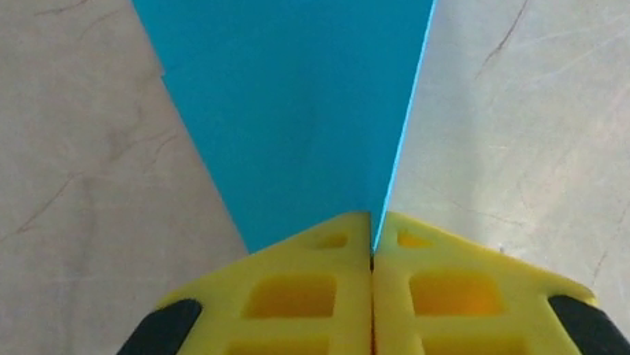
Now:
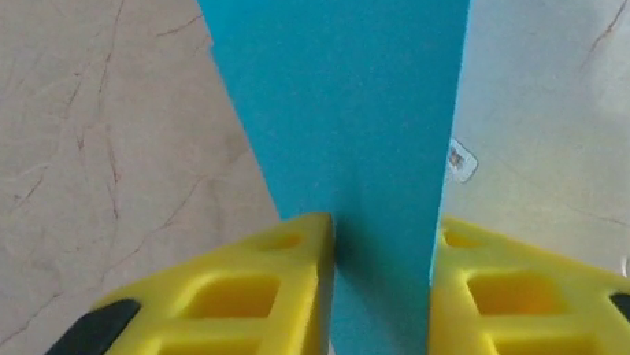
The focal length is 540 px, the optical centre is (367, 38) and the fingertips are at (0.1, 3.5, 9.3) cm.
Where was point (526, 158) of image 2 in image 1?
[423, 159]
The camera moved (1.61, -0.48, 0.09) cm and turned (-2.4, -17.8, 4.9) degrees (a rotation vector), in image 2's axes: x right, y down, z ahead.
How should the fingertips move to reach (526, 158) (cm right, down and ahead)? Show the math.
Match in image 1: (423, 159)
Lens distortion: small
Corrected for the turn = (423, 159) rotated by (2.4, 17.8, -4.9) degrees = (613, 132)
Shift in x = 613 - 526 = 87 px
Pixels from centre = 613 - 367 = 246 px
Depth = (focal length * move right - pixels from centre * move ahead) / shift = (540 * 1.61 - 246 * 0.09) / 87 = (869.4 - 22.14) / 87 = 847.26 / 87 = 9.7 cm
Right of the camera = (x - centre x) * depth / focal length = (526 - 367) * 9.7 / 540 = 2.9 cm
Down from the camera = (y - centre y) * depth / focal length = (158 - 38) * 9.7 / 540 = 2.2 cm
Offset = (right, down, depth) - fingertips = (2.9, 2.2, 9.7) - (0.1, 3.5, 9.3) = (2.8, -1.3, 0.4) cm
Between the fingers? maybe
